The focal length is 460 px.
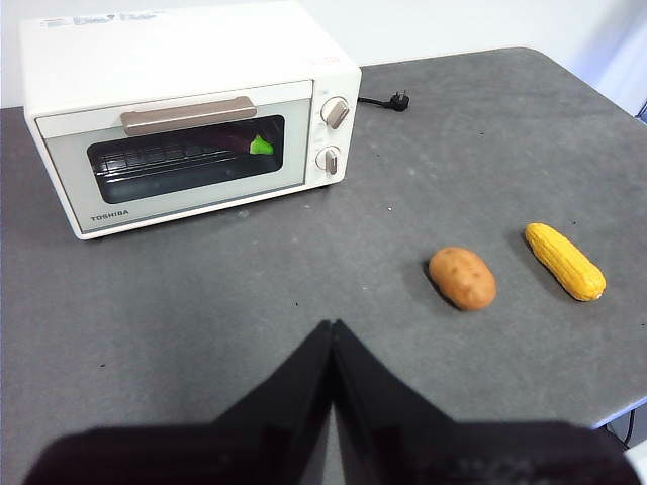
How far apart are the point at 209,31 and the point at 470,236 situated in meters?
0.448

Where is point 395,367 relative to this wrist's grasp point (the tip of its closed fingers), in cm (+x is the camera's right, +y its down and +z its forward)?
(7.2, 11.1, 39.6)

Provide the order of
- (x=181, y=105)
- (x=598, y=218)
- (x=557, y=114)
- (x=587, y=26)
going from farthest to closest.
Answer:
(x=587, y=26)
(x=557, y=114)
(x=598, y=218)
(x=181, y=105)

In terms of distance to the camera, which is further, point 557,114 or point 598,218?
point 557,114

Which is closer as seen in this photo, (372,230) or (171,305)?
(171,305)

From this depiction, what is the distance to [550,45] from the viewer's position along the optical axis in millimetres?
1197

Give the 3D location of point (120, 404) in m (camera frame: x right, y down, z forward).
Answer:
(-0.209, 0.161, 0.459)

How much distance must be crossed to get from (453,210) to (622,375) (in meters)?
0.306

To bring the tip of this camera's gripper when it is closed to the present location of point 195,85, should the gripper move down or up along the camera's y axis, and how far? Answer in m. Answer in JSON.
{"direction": "up", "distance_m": 0.197}

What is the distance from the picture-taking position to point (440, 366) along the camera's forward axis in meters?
0.527

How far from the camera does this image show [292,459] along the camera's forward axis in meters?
0.074

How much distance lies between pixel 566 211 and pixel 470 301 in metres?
0.306

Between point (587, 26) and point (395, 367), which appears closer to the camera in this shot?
point (395, 367)

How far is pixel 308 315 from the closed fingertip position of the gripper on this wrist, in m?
0.432

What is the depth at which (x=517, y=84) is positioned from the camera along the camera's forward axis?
100.3 centimetres

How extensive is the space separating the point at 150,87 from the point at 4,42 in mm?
404

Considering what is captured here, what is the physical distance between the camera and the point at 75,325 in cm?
50.9

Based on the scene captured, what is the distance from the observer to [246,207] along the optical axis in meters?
0.661

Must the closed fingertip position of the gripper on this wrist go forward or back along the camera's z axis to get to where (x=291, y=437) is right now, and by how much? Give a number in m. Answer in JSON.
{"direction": "back", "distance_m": 0.049}

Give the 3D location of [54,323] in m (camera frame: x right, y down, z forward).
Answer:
(-0.305, 0.089, 0.508)

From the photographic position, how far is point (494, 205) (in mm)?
726

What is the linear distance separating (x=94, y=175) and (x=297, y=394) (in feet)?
1.628

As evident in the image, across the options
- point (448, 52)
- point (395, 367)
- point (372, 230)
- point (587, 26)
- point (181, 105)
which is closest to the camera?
point (181, 105)

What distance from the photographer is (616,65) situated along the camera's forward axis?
137.3 cm

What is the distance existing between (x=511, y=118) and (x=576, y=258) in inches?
15.61

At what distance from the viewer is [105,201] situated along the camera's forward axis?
0.534 metres

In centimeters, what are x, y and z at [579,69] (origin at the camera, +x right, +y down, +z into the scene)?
(70.8, -49.7, 131.5)
